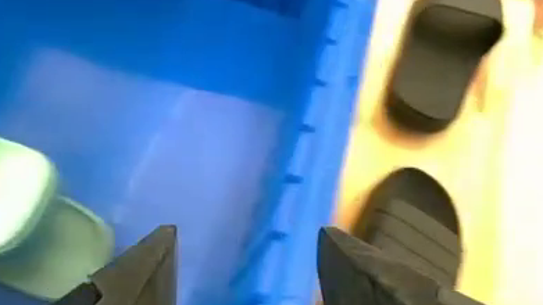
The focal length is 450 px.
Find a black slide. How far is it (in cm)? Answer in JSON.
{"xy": [456, 21], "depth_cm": 47.6}
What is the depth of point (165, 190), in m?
0.424
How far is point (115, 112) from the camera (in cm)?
45.4
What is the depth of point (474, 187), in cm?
45.3
